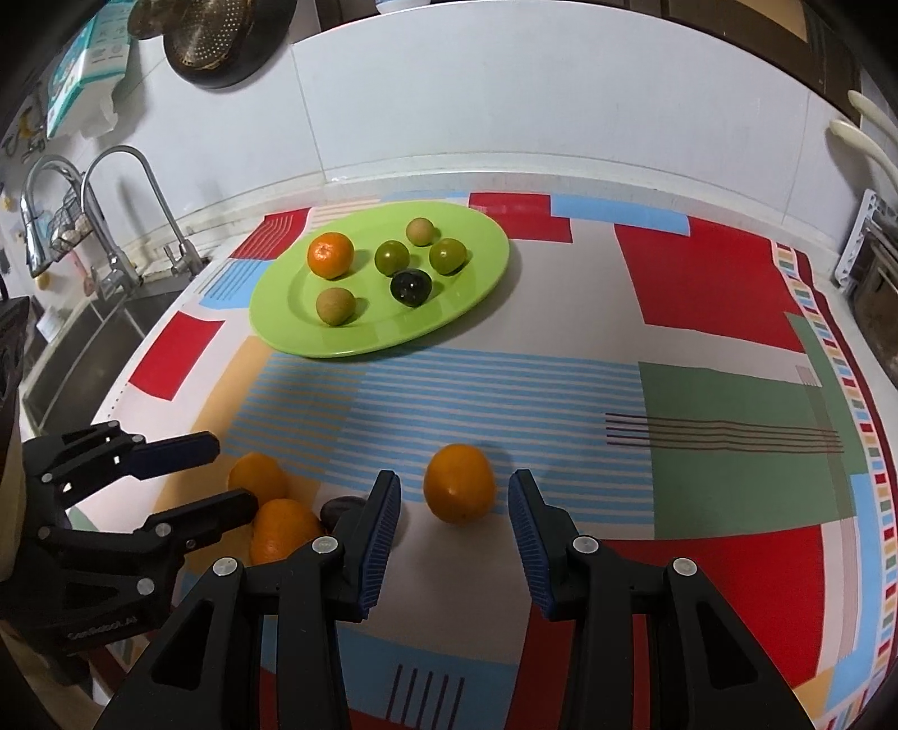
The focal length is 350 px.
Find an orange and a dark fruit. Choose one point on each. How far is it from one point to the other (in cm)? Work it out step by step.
Orange: at (459, 485), depth ≈ 13.3 cm
Dark fruit: at (409, 284), depth ≈ 22.0 cm
Difference in the image plane ≈ 11.1 cm
Depth difference = 22.0 - 13.3 = 8.7 cm
Straight-line distance = sqrt(difference in the image plane^2 + depth difference^2) = sqrt(11.1^2 + 8.7^2) = 14.1 cm
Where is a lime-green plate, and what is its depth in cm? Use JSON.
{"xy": [285, 320], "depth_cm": 23.4}
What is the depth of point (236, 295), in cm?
30.0
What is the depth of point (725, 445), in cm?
15.0
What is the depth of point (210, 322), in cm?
27.8
